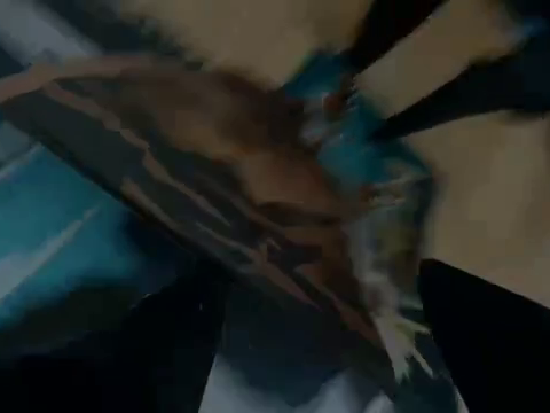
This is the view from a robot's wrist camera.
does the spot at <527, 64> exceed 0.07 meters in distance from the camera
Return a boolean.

True

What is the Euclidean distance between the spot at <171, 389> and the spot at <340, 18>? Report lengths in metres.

Around 0.236 meters

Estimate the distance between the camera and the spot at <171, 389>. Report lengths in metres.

Around 0.067 meters

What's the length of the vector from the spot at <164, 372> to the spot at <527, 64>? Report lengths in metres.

Around 0.159 meters

